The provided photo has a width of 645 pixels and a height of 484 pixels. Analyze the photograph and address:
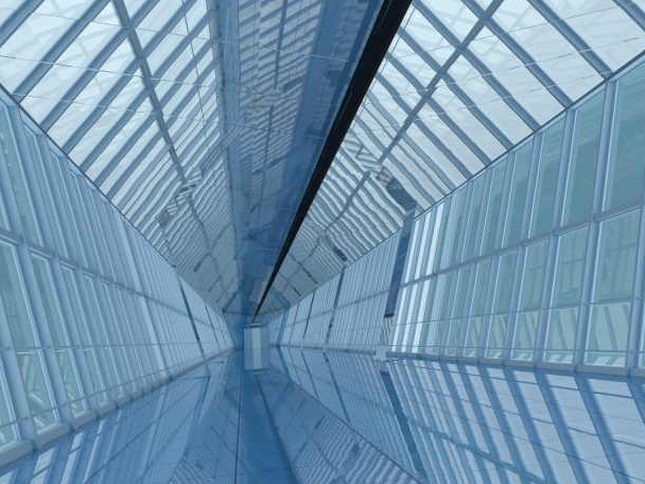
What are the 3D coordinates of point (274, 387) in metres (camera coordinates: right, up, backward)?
(-0.82, -2.46, -17.10)

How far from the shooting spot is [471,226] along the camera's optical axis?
38.6 meters

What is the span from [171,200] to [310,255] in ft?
47.7

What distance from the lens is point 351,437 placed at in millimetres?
7982

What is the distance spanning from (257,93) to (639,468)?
24.2 ft

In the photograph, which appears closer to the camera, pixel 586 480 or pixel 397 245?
pixel 586 480

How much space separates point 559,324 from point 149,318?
13655 millimetres

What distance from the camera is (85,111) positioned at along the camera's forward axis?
45.1ft

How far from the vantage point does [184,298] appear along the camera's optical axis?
2651 cm

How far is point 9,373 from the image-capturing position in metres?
9.59

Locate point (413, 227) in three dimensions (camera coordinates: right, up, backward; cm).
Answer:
(265, 45, -2683)

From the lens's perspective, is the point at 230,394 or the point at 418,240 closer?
the point at 230,394

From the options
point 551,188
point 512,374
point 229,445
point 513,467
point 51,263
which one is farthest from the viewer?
point 551,188

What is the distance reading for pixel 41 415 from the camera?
20.6m

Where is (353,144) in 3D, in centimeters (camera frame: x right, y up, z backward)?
(49, 152, -1430)

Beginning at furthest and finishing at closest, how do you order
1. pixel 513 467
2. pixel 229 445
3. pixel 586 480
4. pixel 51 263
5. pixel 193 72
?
pixel 51 263 → pixel 193 72 → pixel 229 445 → pixel 513 467 → pixel 586 480

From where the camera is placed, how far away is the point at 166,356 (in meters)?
27.4

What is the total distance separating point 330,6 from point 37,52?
4503mm

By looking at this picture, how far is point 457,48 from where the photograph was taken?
9.83m

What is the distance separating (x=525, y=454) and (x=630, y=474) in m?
1.13

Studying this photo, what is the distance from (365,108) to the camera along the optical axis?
11.8 meters

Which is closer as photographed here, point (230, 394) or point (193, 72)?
point (193, 72)

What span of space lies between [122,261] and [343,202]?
5954 millimetres
